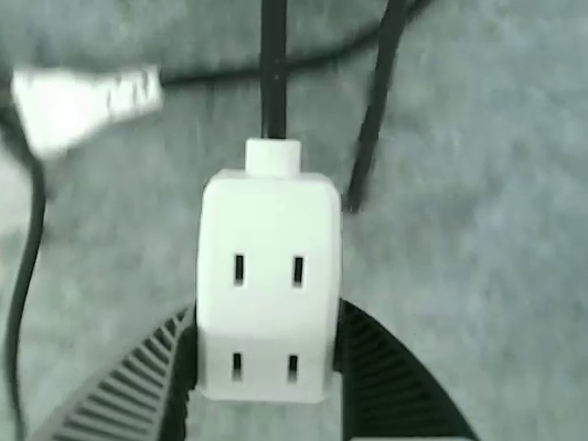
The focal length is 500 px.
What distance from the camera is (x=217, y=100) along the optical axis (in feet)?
0.485

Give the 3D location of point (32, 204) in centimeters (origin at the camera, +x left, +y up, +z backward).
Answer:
(8.0, 0.5, -14.9)

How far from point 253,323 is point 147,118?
0.073 m

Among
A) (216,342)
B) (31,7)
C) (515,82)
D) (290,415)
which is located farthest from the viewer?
(290,415)

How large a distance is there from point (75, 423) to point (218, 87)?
9.9 centimetres

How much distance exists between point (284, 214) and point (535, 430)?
0.155 metres

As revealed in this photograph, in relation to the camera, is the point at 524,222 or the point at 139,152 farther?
the point at 524,222

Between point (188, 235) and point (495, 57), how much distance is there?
10.9 centimetres

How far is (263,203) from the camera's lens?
107mm

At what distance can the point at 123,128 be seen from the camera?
0.481 ft

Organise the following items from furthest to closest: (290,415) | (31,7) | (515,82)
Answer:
(290,415) → (515,82) → (31,7)

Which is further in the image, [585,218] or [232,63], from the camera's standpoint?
[585,218]

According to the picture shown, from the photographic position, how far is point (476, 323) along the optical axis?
18.0 centimetres

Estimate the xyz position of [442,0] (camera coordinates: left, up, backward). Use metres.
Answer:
(-0.043, 0.064, -0.148)

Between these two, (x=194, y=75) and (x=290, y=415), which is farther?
(x=290, y=415)

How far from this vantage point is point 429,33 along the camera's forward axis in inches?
5.92

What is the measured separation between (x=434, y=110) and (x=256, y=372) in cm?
9.6

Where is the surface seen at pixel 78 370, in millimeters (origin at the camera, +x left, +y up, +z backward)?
(73, -51, -167)

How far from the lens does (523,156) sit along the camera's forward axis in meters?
0.164

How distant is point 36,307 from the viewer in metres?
0.159

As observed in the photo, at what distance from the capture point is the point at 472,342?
18.2 centimetres

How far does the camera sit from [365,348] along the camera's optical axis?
10.7 cm

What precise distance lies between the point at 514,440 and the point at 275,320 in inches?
5.50
